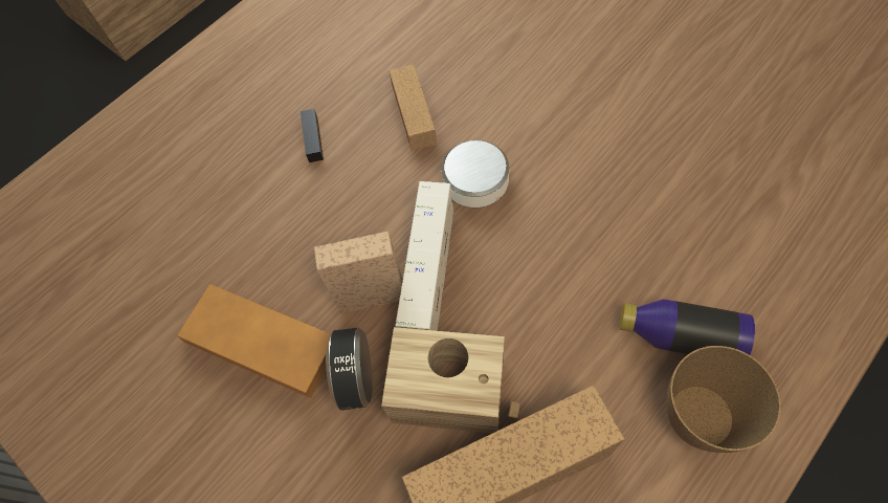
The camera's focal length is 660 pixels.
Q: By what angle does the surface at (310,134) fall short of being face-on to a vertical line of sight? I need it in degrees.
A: 0 deg
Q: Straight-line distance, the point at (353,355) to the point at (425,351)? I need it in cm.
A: 7.4 cm
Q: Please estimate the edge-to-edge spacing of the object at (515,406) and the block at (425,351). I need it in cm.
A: 1.0 cm
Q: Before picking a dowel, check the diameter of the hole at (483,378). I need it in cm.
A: 1.0 cm
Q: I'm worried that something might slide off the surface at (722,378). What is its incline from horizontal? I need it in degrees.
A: 75 deg
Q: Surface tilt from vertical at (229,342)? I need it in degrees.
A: 90 deg
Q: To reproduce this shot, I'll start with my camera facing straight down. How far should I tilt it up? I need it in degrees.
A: 27 deg
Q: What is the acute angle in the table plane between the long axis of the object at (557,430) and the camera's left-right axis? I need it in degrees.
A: 24 deg
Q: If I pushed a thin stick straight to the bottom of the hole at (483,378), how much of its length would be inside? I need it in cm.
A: 1.0 cm
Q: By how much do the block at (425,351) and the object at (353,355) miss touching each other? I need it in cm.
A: 2.2 cm
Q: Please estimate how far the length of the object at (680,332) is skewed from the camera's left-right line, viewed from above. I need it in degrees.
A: 13 deg
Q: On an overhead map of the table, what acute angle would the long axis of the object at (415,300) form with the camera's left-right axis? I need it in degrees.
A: 83 deg
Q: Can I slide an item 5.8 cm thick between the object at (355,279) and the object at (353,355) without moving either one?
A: no
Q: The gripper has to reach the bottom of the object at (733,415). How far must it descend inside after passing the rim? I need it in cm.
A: 8.2 cm
